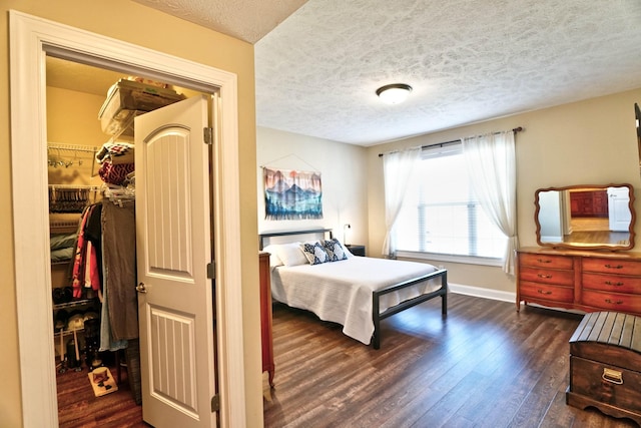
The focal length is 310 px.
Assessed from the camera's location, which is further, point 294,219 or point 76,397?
point 294,219

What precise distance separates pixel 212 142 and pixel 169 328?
1118mm

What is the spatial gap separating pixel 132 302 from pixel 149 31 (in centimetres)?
168

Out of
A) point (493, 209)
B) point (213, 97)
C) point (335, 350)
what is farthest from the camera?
point (493, 209)

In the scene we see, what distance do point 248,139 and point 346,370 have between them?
2.09 m

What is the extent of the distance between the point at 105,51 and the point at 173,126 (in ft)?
1.72

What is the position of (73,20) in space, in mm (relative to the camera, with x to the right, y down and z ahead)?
(-977, -765, 1213)

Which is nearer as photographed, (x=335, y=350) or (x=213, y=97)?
(x=213, y=97)

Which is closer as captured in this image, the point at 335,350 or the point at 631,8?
the point at 631,8

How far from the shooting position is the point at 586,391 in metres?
2.05

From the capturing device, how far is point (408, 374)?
8.39 feet

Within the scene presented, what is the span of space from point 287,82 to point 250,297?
7.29 feet

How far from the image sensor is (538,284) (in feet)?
12.4

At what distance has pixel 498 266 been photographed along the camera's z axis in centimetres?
452

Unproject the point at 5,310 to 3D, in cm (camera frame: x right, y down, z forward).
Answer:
(-111, 34, 108)

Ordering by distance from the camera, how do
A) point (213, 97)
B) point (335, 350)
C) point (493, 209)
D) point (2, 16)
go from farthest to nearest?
point (493, 209), point (335, 350), point (213, 97), point (2, 16)

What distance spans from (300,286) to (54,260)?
238 cm

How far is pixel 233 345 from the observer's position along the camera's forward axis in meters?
1.62

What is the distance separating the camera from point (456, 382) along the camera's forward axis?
2.42m

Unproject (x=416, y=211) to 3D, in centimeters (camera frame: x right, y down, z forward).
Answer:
(171, -4, 547)

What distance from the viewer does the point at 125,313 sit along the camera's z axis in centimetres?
209

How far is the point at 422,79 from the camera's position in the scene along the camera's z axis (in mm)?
3031

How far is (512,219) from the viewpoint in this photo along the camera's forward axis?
4.29m
